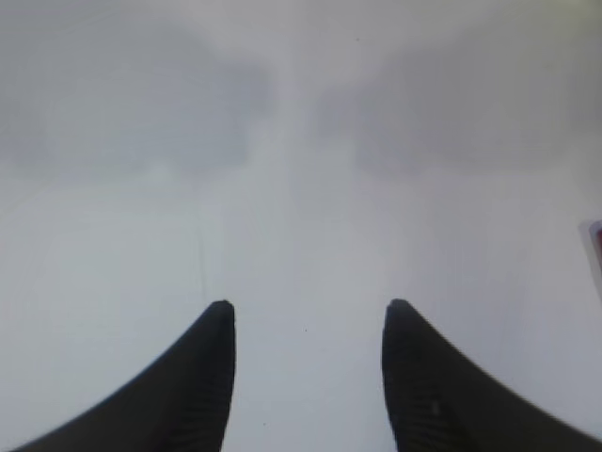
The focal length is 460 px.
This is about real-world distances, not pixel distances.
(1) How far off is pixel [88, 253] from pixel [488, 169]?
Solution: I get 20.0 cm.
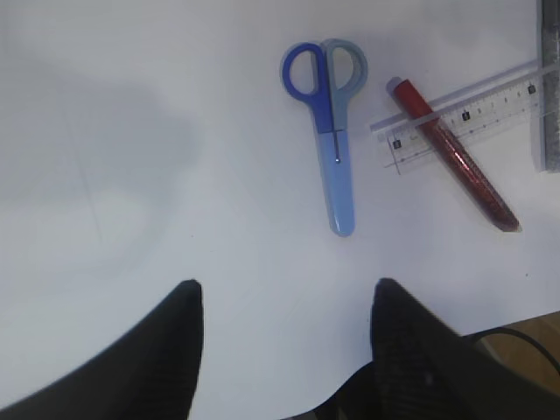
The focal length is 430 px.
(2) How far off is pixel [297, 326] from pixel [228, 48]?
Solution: I get 18.1 cm.
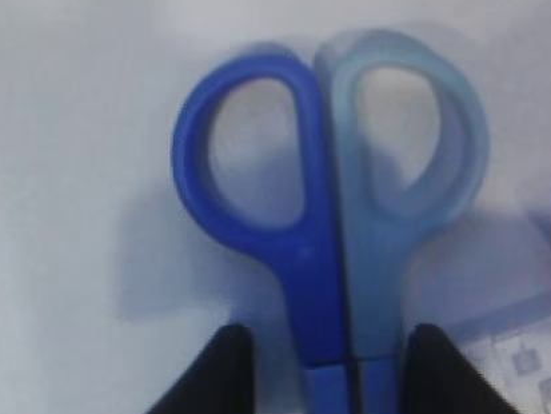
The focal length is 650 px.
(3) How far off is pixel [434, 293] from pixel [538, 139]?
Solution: I get 3.4 cm.
